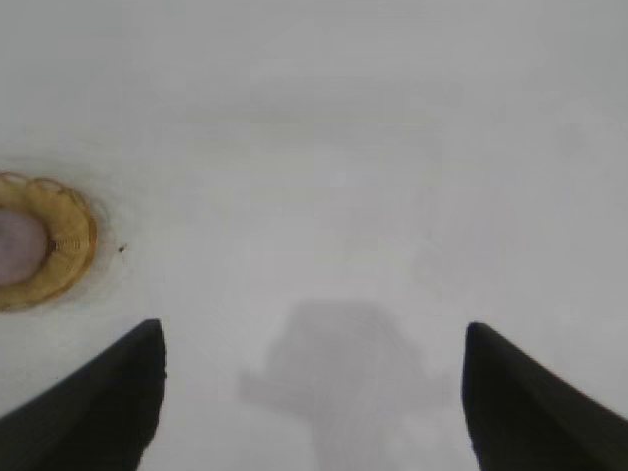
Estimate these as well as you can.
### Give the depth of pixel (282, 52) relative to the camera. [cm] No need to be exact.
about 50 centimetres

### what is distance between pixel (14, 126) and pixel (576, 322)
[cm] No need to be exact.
about 54 centimetres

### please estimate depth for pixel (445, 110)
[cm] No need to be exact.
about 48 centimetres

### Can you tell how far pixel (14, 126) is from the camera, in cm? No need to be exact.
about 50 centimetres

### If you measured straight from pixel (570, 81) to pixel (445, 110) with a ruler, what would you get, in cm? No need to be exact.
about 12 centimetres

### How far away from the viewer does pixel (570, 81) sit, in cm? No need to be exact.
about 48 centimetres

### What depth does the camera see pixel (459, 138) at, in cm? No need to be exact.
about 47 centimetres

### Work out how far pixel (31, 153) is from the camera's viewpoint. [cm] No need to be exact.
about 49 centimetres

